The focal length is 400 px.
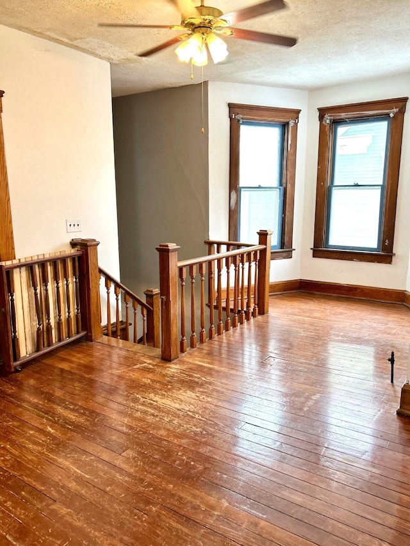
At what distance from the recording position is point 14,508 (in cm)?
175

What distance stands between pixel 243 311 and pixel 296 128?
278 cm

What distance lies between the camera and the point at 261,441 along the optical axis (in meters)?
2.21

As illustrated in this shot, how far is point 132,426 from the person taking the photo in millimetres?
2348

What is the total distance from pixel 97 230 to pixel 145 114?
7.40 ft

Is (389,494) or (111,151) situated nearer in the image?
(389,494)

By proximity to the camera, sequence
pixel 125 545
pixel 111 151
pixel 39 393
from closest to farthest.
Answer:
pixel 125 545 → pixel 39 393 → pixel 111 151

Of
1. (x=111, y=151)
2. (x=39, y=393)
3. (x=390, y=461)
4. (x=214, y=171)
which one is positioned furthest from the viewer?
(x=214, y=171)

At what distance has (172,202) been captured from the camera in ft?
18.0

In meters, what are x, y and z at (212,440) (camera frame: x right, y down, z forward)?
(0.04, 0.94, 2.22)

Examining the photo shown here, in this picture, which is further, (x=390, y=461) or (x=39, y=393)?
(x=39, y=393)

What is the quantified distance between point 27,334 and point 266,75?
12.9 feet

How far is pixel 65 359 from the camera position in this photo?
3.34 m

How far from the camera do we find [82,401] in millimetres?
2645

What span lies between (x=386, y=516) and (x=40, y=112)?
12.3 ft

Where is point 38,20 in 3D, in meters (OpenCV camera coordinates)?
(-1.29, -1.96, 3.07)

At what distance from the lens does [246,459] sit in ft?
6.78

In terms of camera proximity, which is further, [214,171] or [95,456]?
[214,171]

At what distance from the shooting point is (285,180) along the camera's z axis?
556 cm

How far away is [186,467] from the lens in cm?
201

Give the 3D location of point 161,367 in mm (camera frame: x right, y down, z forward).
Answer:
(-346, 754, 3166)

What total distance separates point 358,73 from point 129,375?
430 cm

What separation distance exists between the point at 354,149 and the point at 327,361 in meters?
3.23
